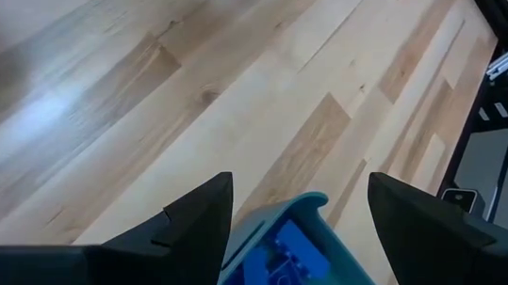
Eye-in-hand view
> Distance from the jaw tips to the teal bin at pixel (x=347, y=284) along the approach axis? (in inches) Return JSON.
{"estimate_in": 5.6}
> Does the extended centerline of the gripper come within 2 inches of the blue block at pixel (x=290, y=238)? Return JSON.
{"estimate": false}
> Which way should you move, and how far in each direction, so you point directly at the teal bin? (in inches) Return JSON. Use signs: + is right and up.
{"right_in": 2.7, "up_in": -7.7}
> Along the viewing direction, how far away is the blue block at pixel (x=290, y=238)? (in inches) Return JSON.
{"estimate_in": 10.6}
